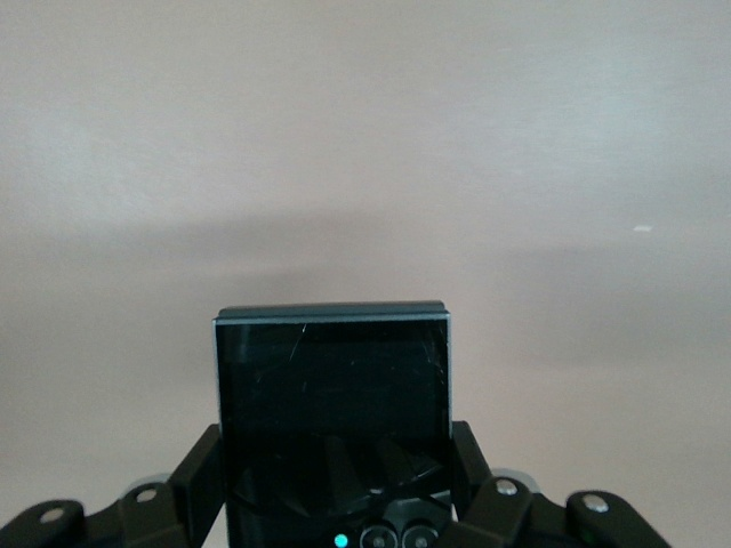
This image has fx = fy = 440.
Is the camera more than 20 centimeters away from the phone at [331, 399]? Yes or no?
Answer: no
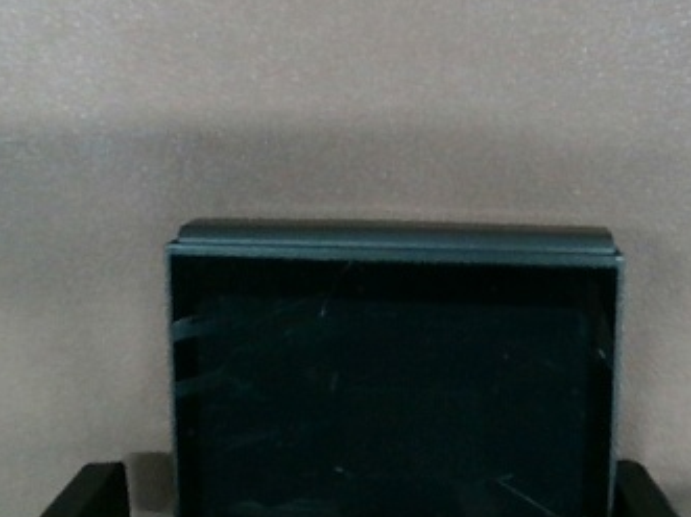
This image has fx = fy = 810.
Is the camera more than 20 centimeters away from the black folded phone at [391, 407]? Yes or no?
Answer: no
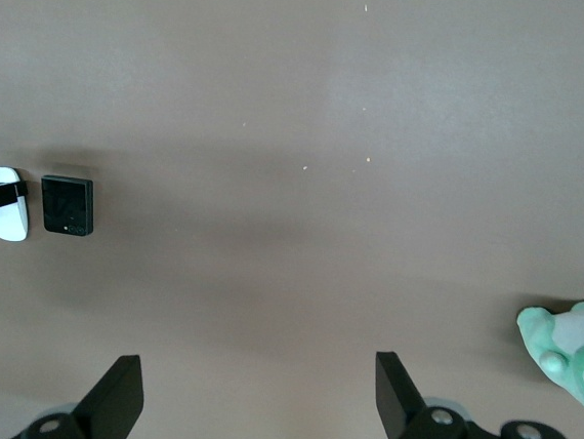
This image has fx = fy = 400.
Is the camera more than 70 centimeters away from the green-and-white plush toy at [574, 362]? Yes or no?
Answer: no
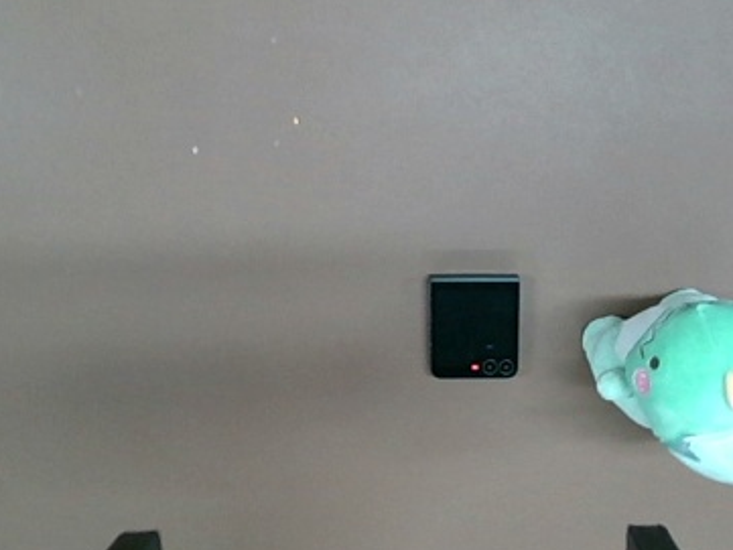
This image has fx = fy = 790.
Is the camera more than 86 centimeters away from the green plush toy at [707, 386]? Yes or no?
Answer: no
